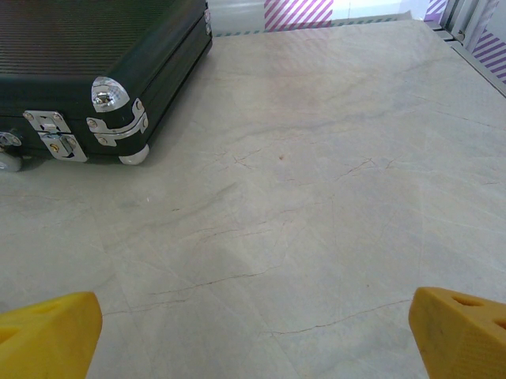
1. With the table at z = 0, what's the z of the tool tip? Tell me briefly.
The tool tip's height over the table is 71mm.
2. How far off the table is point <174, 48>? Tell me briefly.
Relative to the table, the height of point <174, 48> is 52mm.
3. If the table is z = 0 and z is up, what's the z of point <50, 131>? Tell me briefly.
Measured up from the table, point <50, 131> is at 44mm.
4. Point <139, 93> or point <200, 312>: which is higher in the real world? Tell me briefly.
The one that's higher is point <139, 93>.
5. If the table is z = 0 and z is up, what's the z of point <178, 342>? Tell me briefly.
Point <178, 342> is 0mm above the table.
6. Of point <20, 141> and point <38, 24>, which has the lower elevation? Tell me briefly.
The one that's lower is point <20, 141>.
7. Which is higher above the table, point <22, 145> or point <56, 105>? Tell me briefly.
Of point <22, 145> and point <56, 105>, point <56, 105> is higher.
